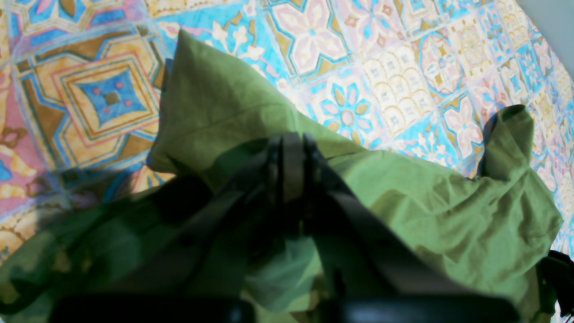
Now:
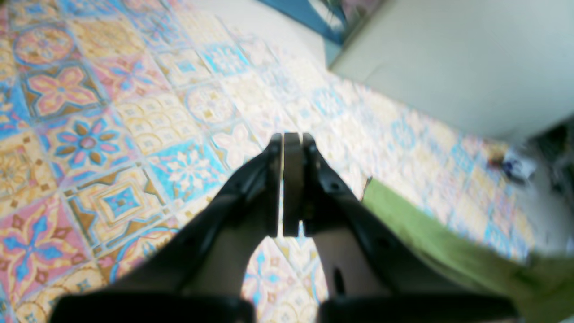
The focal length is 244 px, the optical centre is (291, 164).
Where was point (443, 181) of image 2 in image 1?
[560, 146]
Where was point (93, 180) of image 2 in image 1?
[62, 47]
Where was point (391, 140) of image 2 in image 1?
[517, 73]
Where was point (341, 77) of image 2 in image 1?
out of view
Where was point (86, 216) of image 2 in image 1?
[50, 113]
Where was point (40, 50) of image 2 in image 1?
out of view
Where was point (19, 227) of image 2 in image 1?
out of view
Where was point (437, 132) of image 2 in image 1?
[569, 74]
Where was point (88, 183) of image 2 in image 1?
[53, 51]
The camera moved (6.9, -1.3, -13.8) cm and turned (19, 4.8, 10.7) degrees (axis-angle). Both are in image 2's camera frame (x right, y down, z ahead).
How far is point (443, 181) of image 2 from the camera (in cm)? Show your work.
Match in image 1: (560, 146)
Lens distortion: too large to triangulate
Depth by eye ≈ 61.8 cm
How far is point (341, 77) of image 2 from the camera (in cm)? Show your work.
Match in image 1: out of view, so can't triangulate
Depth by eye ≈ 64.4 cm
